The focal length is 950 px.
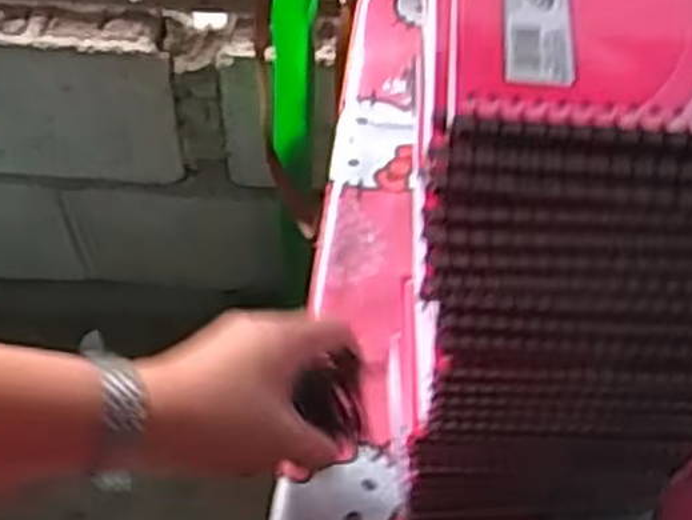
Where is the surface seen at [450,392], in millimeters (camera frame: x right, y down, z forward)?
(42, 53, 381)

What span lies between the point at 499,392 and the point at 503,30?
0.500 ft

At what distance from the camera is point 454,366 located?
368 millimetres

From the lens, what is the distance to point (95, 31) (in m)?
0.985

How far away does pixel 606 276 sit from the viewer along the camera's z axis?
32.0 centimetres

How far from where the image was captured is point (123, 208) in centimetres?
115.7

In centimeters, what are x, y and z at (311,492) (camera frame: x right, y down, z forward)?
(-1.8, 12.4, 50.0)

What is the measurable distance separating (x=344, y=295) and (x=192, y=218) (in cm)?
61.6

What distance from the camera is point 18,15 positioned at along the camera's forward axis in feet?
3.277

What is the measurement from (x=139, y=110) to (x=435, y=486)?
0.709 m

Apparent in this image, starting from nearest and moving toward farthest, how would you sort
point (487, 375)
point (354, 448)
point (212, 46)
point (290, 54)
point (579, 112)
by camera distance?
1. point (579, 112)
2. point (487, 375)
3. point (354, 448)
4. point (290, 54)
5. point (212, 46)

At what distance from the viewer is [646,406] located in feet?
1.267

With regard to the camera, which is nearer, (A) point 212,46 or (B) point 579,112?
(B) point 579,112

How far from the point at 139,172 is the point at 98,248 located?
0.138m

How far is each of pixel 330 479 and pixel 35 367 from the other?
0.582 ft

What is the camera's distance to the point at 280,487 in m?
0.501

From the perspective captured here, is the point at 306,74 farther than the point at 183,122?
No

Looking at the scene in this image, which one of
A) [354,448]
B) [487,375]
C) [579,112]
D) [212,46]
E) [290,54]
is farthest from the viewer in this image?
[212,46]

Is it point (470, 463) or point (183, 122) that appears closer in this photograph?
point (470, 463)

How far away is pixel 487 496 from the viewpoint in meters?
0.471

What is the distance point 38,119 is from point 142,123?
0.386 ft

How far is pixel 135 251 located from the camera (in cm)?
119.0

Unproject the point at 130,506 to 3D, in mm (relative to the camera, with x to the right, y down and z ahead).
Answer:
(-279, 318, 1207)
